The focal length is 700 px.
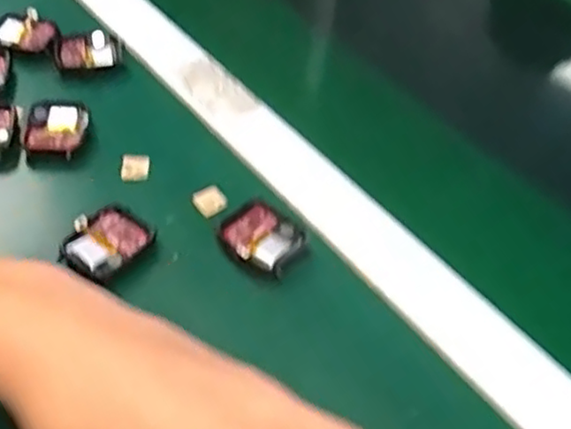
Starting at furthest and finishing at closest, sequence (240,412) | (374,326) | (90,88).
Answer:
1. (90,88)
2. (374,326)
3. (240,412)

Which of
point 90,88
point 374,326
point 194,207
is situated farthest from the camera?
point 90,88

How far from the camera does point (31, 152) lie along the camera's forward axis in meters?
0.411

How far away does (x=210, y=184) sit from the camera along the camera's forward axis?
1.339 ft

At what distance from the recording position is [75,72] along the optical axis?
1.514 ft

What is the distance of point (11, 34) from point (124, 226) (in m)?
0.197

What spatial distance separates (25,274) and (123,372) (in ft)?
0.202

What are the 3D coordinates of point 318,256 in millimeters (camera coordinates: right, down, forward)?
(18, 23, 372)

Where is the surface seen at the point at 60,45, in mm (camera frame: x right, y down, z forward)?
(-153, -115, 474)

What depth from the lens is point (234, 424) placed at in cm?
22.6

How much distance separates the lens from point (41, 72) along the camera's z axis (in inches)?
18.48

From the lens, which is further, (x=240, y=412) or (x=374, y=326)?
(x=374, y=326)

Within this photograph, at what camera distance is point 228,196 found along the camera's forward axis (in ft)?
1.316

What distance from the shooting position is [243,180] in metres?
0.404

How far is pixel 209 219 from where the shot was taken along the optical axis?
391 mm

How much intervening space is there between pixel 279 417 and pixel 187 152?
0.218 m

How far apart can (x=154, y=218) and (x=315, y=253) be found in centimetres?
9.4

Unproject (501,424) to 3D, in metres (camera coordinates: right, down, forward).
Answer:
(0.100, 0.097, 0.323)

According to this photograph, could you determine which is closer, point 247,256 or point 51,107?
point 247,256

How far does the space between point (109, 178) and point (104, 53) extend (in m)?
0.113

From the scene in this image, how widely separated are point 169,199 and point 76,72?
0.414 feet

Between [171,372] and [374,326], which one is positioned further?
[374,326]

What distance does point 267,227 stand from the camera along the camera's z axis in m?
0.378
